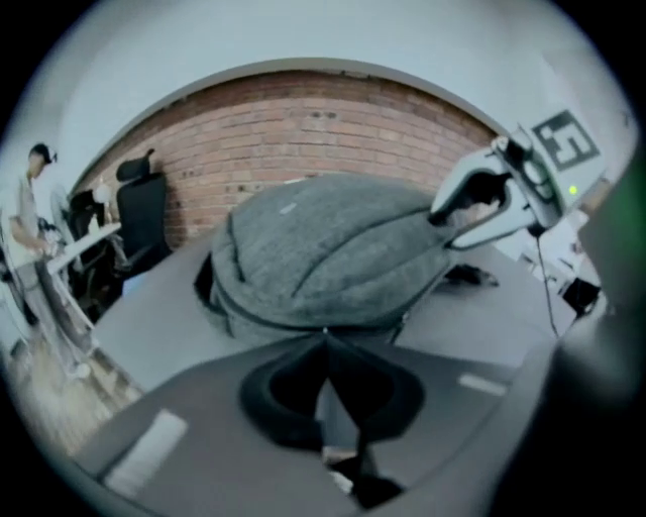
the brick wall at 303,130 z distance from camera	584 mm
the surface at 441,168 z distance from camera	626 mm
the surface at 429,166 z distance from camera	629 mm
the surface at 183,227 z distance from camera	826 mm
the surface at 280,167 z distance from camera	671 mm
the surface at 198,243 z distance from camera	329 mm
